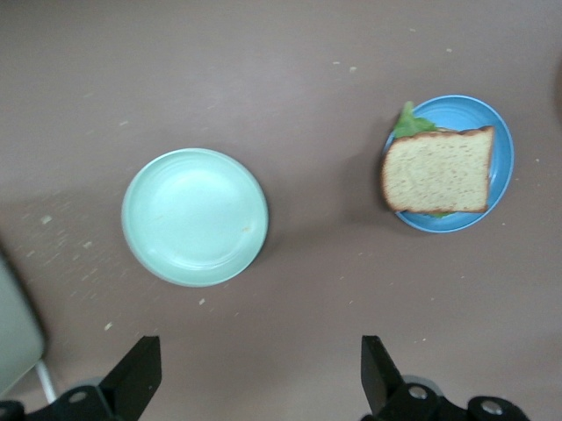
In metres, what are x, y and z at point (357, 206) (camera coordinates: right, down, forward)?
(0.112, -0.011, 0.514)

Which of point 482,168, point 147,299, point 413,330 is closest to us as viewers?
point 482,168

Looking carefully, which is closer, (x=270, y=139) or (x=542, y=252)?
(x=270, y=139)

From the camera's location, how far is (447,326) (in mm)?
569

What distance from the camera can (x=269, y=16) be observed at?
0.45 meters

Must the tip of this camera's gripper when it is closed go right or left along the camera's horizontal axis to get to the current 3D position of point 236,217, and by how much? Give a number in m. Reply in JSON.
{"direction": "left", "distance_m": 0.058}

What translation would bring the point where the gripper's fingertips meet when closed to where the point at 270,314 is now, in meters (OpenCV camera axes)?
(-0.010, 0.098, 0.377)

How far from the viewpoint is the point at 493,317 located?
0.57 m

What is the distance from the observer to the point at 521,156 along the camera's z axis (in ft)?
1.68

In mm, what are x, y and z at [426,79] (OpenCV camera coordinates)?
(203, -192, 480)

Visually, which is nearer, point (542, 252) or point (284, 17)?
point (284, 17)

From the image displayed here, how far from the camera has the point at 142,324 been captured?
0.53 meters

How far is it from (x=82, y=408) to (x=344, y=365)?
0.54 m

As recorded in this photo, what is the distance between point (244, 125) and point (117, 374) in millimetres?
401

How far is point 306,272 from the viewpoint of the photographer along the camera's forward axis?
20.87 inches

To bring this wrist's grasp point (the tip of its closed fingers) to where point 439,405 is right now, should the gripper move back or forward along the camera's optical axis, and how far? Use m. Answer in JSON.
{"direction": "back", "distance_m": 0.066}

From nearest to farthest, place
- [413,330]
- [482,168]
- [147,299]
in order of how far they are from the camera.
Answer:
[482,168] → [147,299] → [413,330]

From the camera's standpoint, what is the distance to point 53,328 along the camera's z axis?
520 millimetres

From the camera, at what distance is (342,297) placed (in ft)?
1.78

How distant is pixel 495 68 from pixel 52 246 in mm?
691

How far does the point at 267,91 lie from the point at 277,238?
21.1 centimetres

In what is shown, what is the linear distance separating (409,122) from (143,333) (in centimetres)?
50.2

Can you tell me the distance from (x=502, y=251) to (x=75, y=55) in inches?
27.15

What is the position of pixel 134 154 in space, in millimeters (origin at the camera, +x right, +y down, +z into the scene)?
(-208, -83, 473)

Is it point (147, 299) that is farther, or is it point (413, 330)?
point (413, 330)

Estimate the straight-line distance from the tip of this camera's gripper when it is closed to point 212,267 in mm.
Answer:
356

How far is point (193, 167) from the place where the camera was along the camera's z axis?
47.3cm
